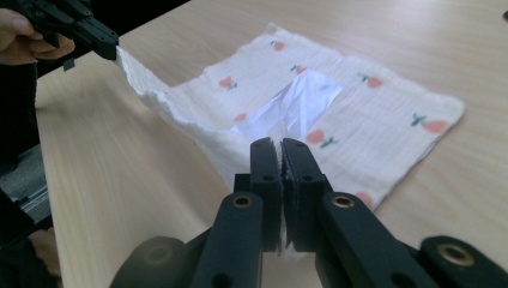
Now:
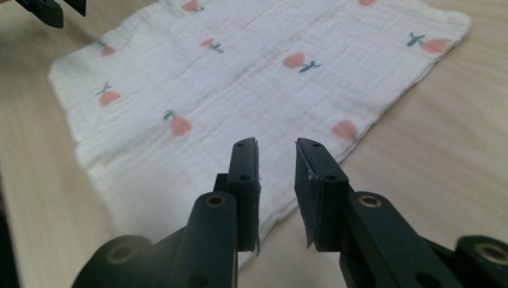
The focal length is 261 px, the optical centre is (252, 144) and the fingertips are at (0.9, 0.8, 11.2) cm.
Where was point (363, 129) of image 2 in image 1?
[377, 200]
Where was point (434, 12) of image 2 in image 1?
[432, 96]
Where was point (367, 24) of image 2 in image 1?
[376, 105]
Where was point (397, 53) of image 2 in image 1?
[403, 132]
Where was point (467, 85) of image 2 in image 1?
[463, 162]
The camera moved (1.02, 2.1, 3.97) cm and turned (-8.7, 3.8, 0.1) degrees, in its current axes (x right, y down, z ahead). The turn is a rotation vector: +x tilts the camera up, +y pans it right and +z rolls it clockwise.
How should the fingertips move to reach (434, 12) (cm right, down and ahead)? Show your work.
Same point in image 1: (432, 96)
Lens distortion: small
With the camera's turn undone = (432, 96) rotated by (8.7, -3.8, -0.1) degrees = (414, 56)
Parallax in y = 56 - 12 = 44 px
Pixels from centre = 56 - 144 = -88 px
Depth = (focal length × move down - pixels from centre × move ahead) / parallax = (261 × 2.1 - (-88) × 3.97) / 44 = (548.1 - (-349.36)) / 44 = 897.46 / 44 = 20.4 cm
Right of the camera ≈ 14.4 cm
Down from the camera ≈ -10.4 cm
Offset = (right, down, depth) - fingertips = (14.4, -10.4, 20.4) - (0.9, 0.8, 11.2) = (13.5, -11.2, 9.2) cm
Is that point where the fingertips would close? no
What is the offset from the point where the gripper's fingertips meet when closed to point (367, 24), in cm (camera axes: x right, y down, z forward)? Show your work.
Same point in image 1: (376, 105)
Lens distortion: small
With the camera's turn undone = (376, 105) rotated by (8.7, -3.8, -0.1) degrees = (359, 65)
Parallax in y = 65 - 24 = 41 px
Pixels from centre = 65 - 144 = -79 px
Depth = (focal length × move down - pixels from centre × move ahead) / parallax = (261 × 2.1 - (-79) × 3.97) / 41 = (548.1 - (-313.63)) / 41 = 861.73 / 41 = 21.0 cm
Right of the camera = (x - centre x) × depth / focal length = (367 - 252) × 21.0 / 261 = 9.3 cm
Down from the camera = (y - centre y) × depth / focal length = (24 - 144) × 21.0 / 261 = -9.7 cm
Offset = (right, down, depth) - fingertips = (9.3, -9.7, 21.0) - (0.9, 0.8, 11.2) = (8.4, -10.5, 9.8) cm
Is that point where the fingertips would close? no
